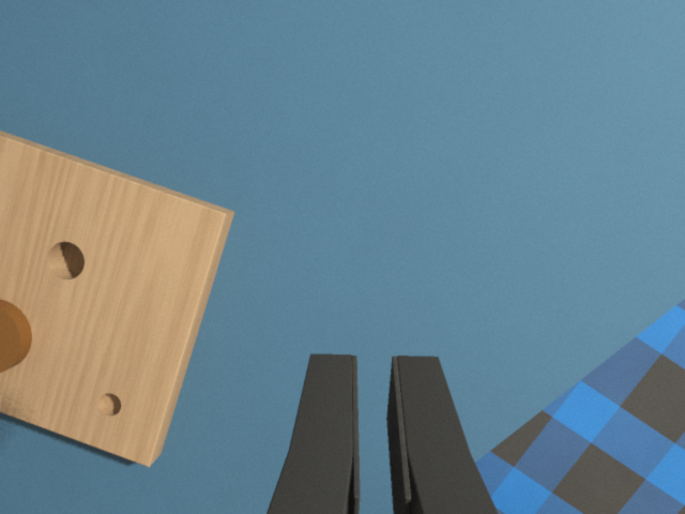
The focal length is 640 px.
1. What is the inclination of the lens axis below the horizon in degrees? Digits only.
80
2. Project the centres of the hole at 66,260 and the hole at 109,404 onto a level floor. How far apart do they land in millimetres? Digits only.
59
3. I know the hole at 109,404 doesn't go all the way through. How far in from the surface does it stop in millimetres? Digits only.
5
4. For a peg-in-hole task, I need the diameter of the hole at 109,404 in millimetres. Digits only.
9
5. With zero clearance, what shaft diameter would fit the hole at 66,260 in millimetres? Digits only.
15
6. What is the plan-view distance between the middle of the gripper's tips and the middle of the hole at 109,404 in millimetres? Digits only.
125
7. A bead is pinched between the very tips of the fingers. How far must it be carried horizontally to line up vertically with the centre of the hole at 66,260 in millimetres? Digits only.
125
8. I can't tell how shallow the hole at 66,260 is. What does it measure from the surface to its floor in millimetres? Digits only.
12
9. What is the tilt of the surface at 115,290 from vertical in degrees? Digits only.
90
